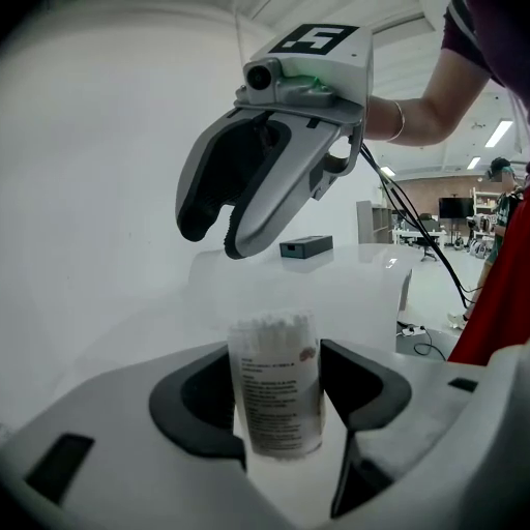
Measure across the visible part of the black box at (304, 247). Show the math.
Real span ≈ 28.2 cm
Edge pixels: (280, 253), (333, 241)
Apparent span = √((333 - 280)² + (253 - 241)²) = 54 px
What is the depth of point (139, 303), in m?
0.395
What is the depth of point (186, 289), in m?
0.485
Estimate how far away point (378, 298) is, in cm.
28.8
